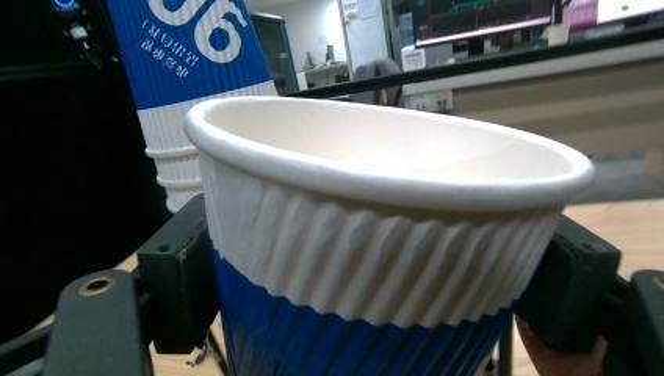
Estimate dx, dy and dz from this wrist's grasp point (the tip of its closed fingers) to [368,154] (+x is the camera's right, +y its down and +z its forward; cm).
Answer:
(0.4, -1.8, 0.5)

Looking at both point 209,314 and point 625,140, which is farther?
point 625,140

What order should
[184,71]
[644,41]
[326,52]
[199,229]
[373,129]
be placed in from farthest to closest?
[326,52] > [644,41] > [184,71] > [373,129] > [199,229]

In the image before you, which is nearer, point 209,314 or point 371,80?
point 209,314

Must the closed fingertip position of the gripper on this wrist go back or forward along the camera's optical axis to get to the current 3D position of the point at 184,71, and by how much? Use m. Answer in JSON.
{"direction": "forward", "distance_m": 0.038}

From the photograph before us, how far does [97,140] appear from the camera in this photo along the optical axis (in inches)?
46.49

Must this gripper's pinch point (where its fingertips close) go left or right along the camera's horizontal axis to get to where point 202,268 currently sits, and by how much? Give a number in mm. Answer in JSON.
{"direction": "left", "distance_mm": 37}

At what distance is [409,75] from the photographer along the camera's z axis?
104.4 centimetres

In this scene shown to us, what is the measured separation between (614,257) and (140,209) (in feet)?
4.902

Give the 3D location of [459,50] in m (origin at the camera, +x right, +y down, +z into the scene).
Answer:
(0.634, -0.674, 1.671)

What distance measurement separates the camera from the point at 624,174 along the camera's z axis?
1.805 metres

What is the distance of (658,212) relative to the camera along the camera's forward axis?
1.296 feet

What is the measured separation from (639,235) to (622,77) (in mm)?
1240

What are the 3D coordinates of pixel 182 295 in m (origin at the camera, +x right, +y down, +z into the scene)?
(-0.029, 0.021, 0.067)

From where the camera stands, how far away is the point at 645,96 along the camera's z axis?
125.2cm

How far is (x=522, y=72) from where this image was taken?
1313mm

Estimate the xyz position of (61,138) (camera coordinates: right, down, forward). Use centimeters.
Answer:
(-85.4, -15.5, 107.1)

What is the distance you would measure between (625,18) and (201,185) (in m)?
1.965

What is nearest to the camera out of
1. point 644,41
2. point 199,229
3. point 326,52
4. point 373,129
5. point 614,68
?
point 199,229

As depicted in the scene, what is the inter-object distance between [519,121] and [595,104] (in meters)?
0.269

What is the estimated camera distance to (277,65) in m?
1.767

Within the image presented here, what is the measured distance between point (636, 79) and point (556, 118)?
27.2cm

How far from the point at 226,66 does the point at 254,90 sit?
0.65 inches

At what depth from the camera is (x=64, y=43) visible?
43.13 inches

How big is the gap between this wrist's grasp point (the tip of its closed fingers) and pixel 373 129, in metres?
0.027

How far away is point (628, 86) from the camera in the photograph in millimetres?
1252

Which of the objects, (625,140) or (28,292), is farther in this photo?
(625,140)
